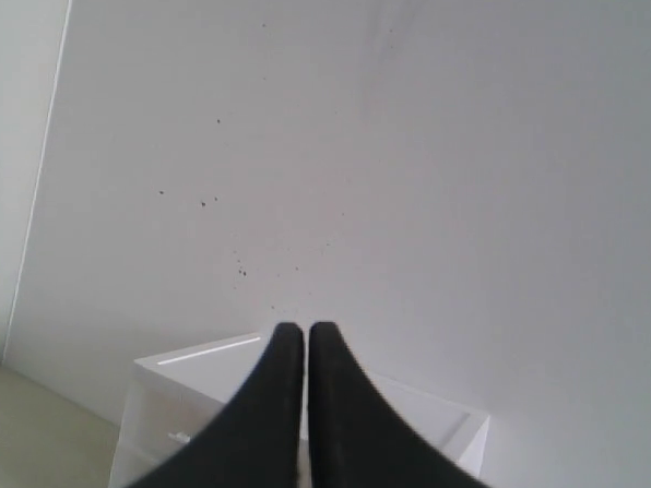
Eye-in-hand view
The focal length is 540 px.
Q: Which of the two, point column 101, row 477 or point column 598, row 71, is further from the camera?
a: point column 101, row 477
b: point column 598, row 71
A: a: point column 101, row 477
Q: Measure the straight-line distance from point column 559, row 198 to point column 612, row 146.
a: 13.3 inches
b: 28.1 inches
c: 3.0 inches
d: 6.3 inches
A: c: 3.0 inches
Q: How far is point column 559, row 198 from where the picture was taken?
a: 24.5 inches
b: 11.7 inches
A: a: 24.5 inches
